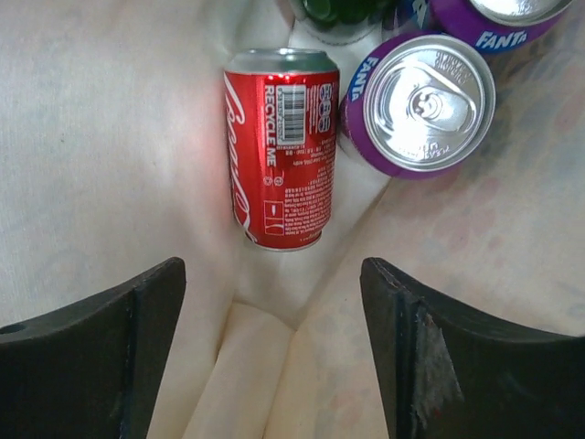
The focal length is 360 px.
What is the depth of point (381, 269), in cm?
12.7
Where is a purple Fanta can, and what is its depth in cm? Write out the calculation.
Location: (419, 102)
Endpoints: (355, 74), (484, 136)
Size in pixels = √((484 - 355)² + (136 - 74)²) = 143 px
Physical size ≈ 6.2 cm
Distance = focal length · physical size / size in pixels = 360 · 6.2 / 143 = 15.6 cm
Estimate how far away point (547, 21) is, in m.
0.147
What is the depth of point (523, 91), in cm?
17.1
